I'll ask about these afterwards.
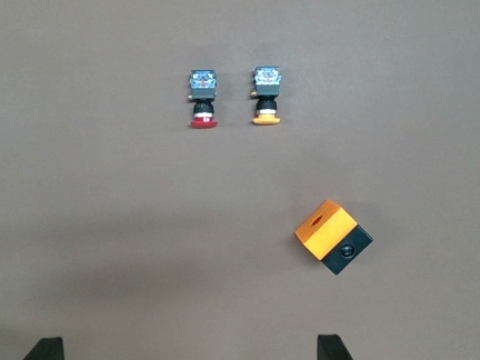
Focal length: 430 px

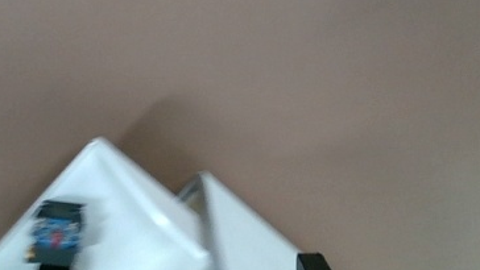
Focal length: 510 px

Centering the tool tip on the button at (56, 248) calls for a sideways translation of 79 mm left.
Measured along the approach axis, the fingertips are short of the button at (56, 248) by 203 mm.
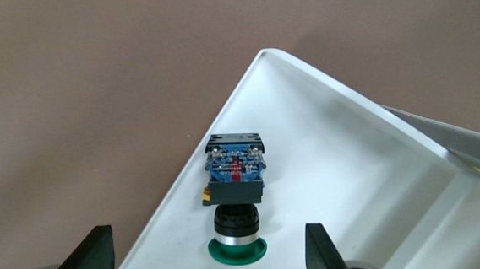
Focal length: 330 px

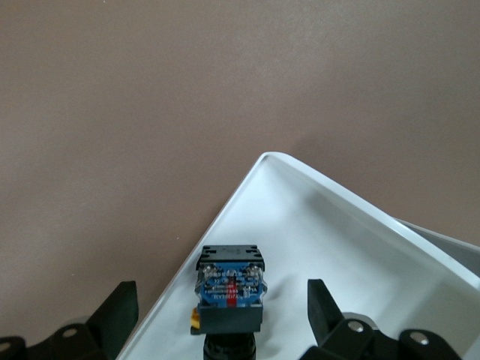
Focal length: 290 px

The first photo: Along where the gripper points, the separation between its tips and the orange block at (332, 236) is 405 mm.
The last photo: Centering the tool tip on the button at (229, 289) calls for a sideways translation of 5 mm right.
